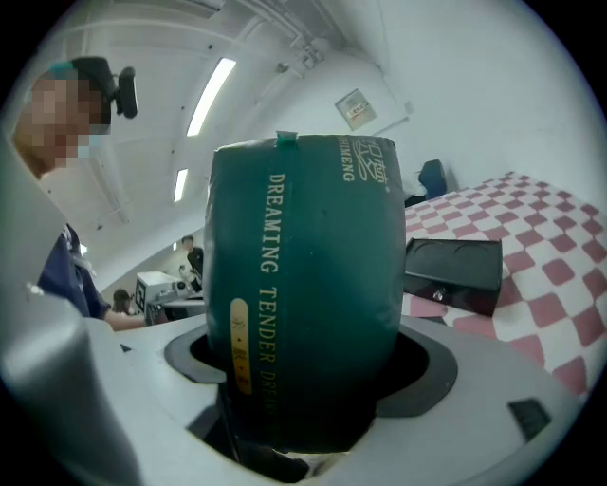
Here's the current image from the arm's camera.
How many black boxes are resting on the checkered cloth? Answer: There is one black box on the checkered cloth.
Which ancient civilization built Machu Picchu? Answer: The Inca built Machu Picchu.
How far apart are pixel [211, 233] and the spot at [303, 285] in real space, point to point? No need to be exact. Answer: About 6 centimetres
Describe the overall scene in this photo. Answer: A wide fisheye view shows a grey gripper around a large dark green item with gold lettering, inside a white room with strip lights overhead. On the right is a surface covered in a checkered cloth with a black box on it. A person wearing something on their head is on the left, and other people and equipment are in the background.
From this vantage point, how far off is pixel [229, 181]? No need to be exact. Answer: About 8 centimetres
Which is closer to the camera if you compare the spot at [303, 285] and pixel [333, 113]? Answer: The spot at [303, 285]
